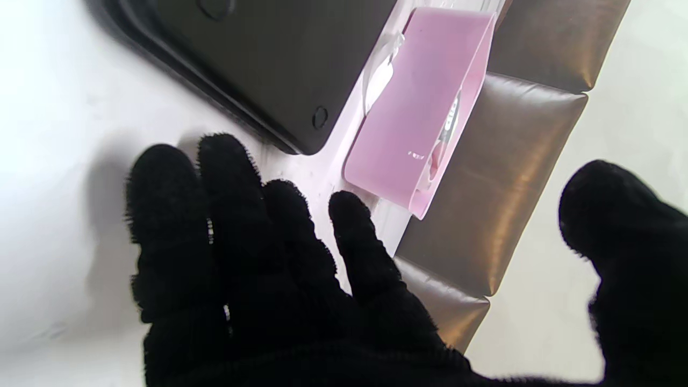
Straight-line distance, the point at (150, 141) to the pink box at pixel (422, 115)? roughly 17.4 cm
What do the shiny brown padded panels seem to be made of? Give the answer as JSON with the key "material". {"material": "leather or imitation leather"}
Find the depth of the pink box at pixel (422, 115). The pink box at pixel (422, 115) sits about 21.6 cm away.
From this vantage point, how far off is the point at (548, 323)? Somewhere near 44.5 cm.
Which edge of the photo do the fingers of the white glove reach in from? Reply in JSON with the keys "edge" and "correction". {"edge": "bottom", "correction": "The glove is black, not white."}
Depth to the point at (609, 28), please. Maybe 49.2 cm.
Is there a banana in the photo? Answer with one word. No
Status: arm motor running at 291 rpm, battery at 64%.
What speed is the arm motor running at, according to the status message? The arm motor is running at 291 rpm.
